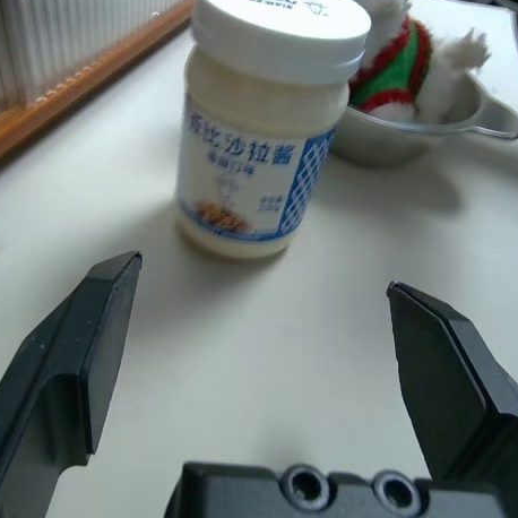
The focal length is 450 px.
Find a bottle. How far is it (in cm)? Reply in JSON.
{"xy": [275, 57], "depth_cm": 15.1}
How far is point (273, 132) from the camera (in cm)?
16.8
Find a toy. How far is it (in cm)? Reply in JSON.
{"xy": [411, 74], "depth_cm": 26.9}
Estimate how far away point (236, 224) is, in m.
0.193
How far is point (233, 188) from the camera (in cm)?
18.3
